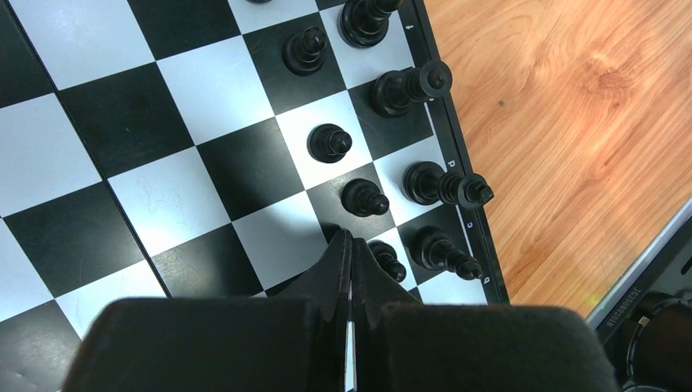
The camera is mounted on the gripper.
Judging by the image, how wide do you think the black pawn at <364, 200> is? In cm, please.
1.5 cm

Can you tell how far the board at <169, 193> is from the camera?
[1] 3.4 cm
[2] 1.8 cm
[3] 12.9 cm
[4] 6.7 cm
[3]

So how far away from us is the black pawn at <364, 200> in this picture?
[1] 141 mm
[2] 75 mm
[1]

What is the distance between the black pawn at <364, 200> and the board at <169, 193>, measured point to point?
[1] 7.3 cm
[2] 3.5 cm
[1]

